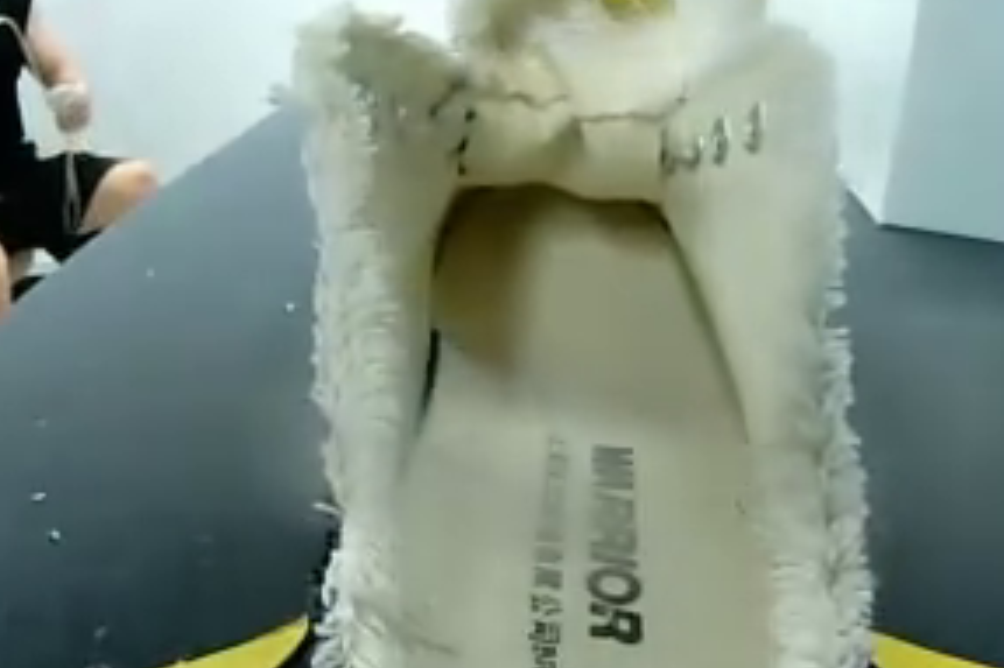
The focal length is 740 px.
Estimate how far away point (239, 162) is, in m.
0.390
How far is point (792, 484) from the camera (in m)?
0.093
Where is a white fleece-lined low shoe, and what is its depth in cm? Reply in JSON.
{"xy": [596, 596], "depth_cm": 11.4}
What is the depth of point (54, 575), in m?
0.132
